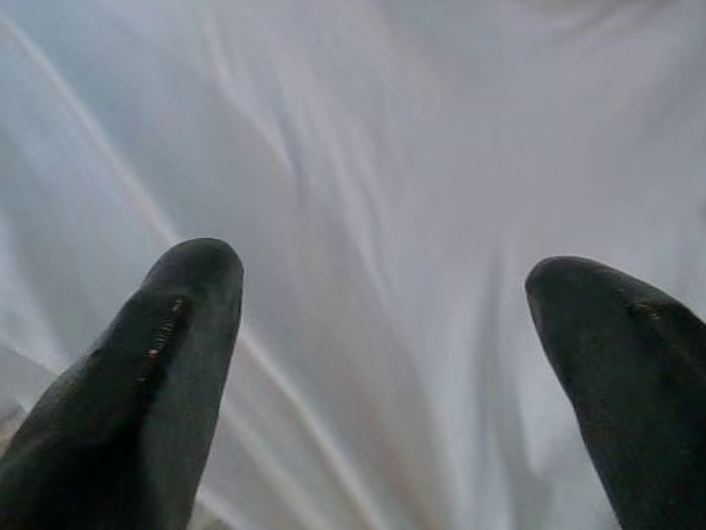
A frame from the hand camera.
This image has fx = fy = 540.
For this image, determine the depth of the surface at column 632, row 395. about 71 mm
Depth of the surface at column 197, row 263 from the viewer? about 88 mm
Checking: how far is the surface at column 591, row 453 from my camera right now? about 84 mm
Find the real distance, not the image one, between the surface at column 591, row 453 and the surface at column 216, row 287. about 64 mm
